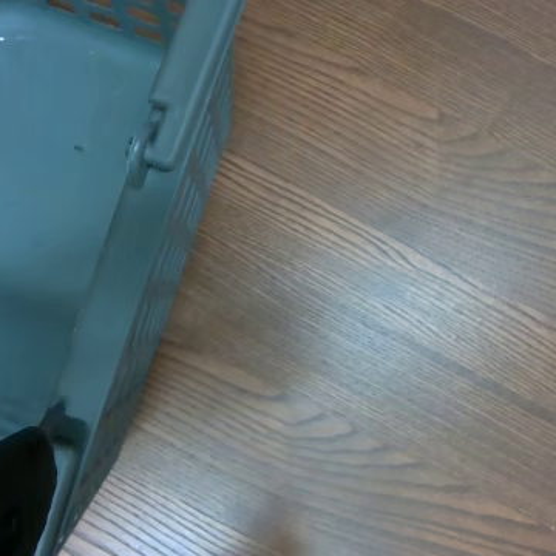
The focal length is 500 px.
Prompt: how far left or right do the fingers have to go to be in line with the basket at [2, 232]
I need it in inches.
Response: 10.0 left

Prompt: Report the distance the basket at [2, 232] lies ahead of the fingertips along the gripper's heading. I need it in inches. Just the number.
Response: 12.3

